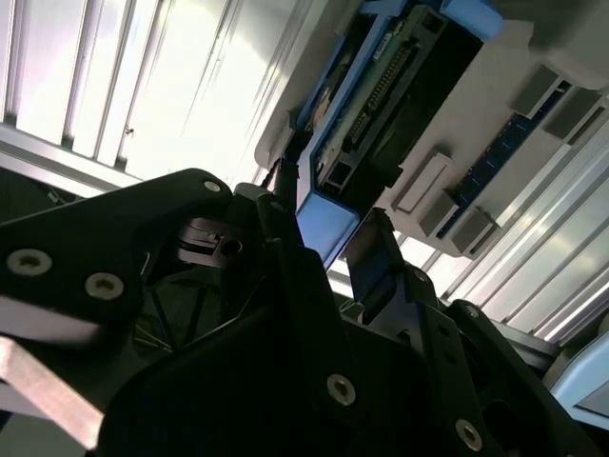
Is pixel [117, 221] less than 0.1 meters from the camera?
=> Yes.
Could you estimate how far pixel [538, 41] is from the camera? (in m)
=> 0.133 meters.
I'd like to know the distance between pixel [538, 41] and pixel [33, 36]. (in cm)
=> 29.1 centimeters.
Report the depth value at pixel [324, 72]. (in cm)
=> 25.6 centimeters.
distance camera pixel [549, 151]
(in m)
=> 0.290 meters.
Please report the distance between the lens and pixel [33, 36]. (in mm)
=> 246 millimeters.
